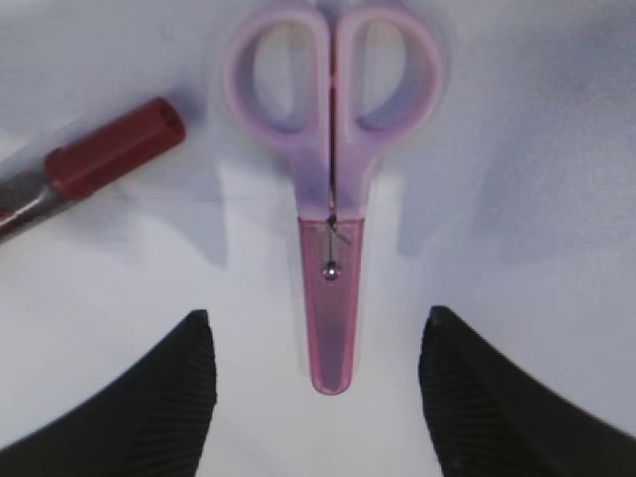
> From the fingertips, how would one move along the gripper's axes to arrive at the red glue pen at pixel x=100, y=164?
Left: 0.052 metres; up: 0.036 metres; forward: 0.016 metres
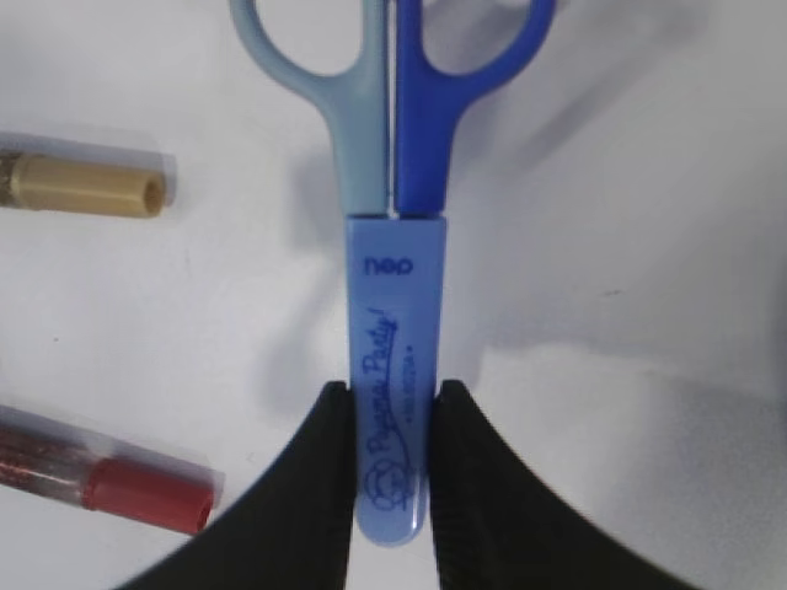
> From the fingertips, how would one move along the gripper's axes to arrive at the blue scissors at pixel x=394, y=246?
Right: 0.001 metres; up: 0.036 metres; back: 0.008 metres
